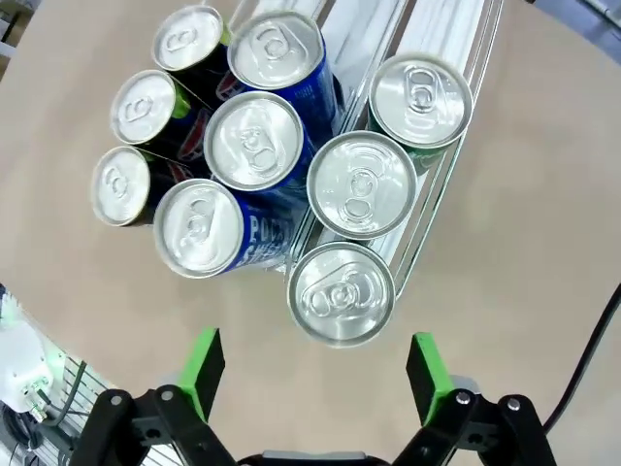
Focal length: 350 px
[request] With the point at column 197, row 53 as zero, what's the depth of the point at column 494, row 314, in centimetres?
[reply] 9.7
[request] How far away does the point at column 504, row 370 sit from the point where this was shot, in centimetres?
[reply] 28.5
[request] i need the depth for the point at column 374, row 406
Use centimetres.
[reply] 30.5
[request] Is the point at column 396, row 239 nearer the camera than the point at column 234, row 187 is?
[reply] No.
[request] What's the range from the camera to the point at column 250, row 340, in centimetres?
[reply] 32.1
